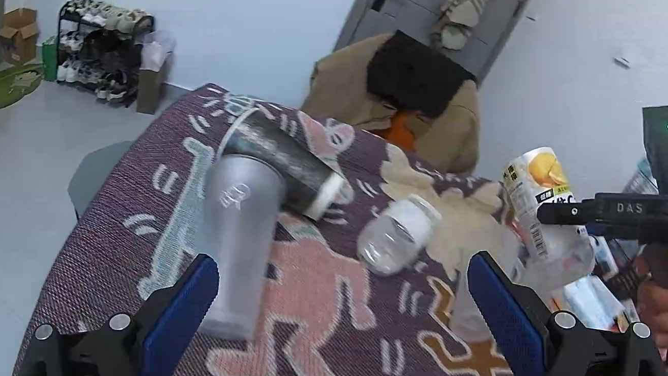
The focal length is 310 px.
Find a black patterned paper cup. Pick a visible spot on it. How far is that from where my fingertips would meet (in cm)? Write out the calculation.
Where the fingertips would meet: at (341, 250), depth ~ 13.1 cm
Black patterned paper cup: at (311, 180), depth ~ 34.5 cm
Forward = object depth - fingertip depth = 34.5 - 13.1 = 21.4 cm
Right of the fingertips ~ -3.3 cm
Down from the fingertips ~ -2.1 cm
Total distance = sqrt(forward**2 + right**2 + down**2) = sqrt(21.4**2 + (-3.3)**2 + (-2.1)**2) = 21.8 cm
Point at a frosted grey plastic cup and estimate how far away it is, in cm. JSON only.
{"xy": [243, 194], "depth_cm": 26.4}
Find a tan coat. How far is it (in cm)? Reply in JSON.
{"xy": [445, 141], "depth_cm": 90.4}
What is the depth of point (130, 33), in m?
1.250
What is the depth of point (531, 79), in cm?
133.7
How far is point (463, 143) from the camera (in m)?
0.892
